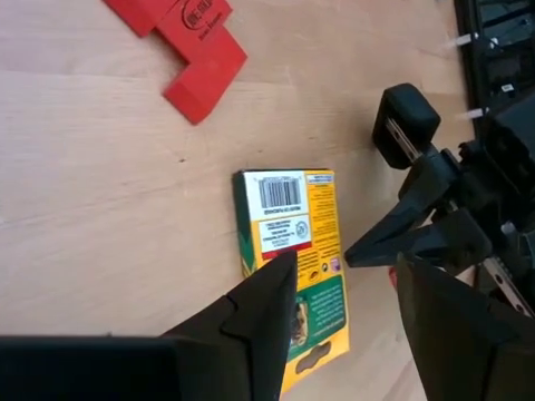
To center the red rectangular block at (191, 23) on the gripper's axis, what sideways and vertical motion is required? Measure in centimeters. It's 6 cm left and 8 cm up in the gripper's frame.
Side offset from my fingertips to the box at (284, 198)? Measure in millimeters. Maybe 25 mm left.
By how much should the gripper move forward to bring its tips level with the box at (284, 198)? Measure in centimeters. Roughly 8 cm ahead of the tips.
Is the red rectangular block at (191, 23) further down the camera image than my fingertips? No.
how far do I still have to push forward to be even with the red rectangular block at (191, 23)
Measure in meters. It's 0.08 m.
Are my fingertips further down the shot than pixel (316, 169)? Yes.
